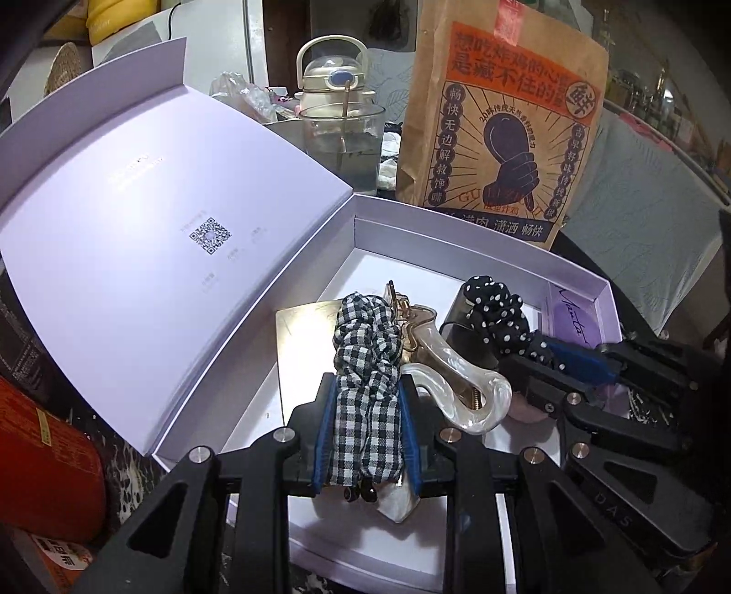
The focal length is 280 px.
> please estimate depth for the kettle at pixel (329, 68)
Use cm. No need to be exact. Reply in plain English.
The kettle at pixel (329, 68) sits 24 centimetres from the camera.
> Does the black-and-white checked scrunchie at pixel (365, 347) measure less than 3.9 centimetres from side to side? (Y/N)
Y
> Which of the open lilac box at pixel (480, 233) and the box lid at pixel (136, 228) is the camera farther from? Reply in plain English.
Out of the open lilac box at pixel (480, 233) and the box lid at pixel (136, 228), the one further from the camera is the open lilac box.
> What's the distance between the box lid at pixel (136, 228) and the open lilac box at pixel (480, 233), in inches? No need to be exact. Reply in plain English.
Taking depth into account, the box lid at pixel (136, 228) and the open lilac box at pixel (480, 233) are 9 inches apart.
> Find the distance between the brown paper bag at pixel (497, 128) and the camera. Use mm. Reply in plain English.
The distance between the lens and the brown paper bag at pixel (497, 128) is 153 millimetres.
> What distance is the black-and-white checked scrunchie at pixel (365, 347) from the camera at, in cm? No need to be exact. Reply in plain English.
The black-and-white checked scrunchie at pixel (365, 347) lies at roughly 12 centimetres from the camera.
